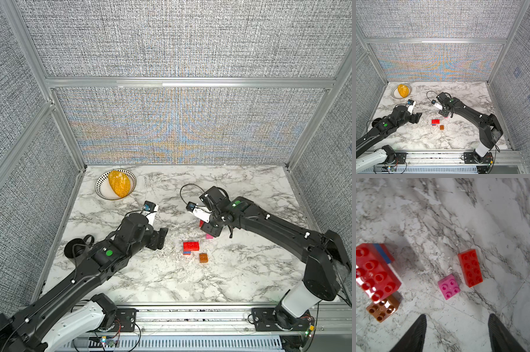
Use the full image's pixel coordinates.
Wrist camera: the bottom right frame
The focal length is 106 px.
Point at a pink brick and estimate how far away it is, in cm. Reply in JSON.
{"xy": [448, 287], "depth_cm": 19.5}
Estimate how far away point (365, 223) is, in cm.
16.3
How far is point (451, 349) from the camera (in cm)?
23.3
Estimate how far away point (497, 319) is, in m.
0.085
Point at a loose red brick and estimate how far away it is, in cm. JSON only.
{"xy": [470, 268], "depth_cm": 20.0}
